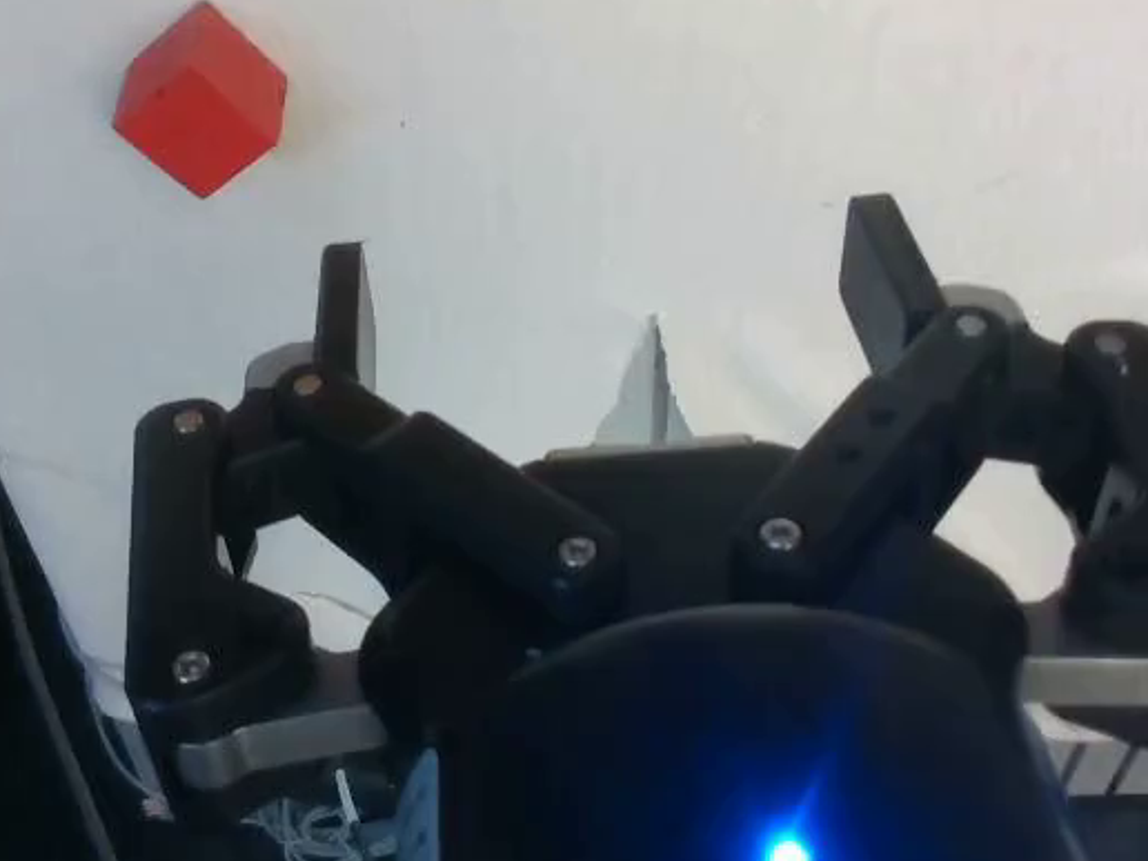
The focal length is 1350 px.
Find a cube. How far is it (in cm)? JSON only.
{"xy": [199, 99], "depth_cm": 54.3}
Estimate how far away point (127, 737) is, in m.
1.00
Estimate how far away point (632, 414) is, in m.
0.74
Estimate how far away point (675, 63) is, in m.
0.59
